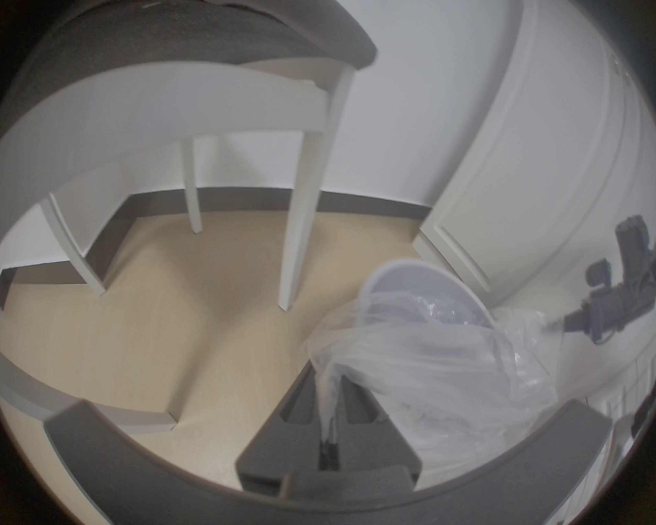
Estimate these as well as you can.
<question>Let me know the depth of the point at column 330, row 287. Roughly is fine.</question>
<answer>47 centimetres</answer>
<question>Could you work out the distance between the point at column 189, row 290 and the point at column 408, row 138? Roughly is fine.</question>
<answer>86 centimetres</answer>
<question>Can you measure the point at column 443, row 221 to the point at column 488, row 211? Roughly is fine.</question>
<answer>16 centimetres</answer>
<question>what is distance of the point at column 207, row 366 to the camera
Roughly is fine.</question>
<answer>26 centimetres</answer>
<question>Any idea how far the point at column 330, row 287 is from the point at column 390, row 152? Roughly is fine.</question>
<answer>56 centimetres</answer>
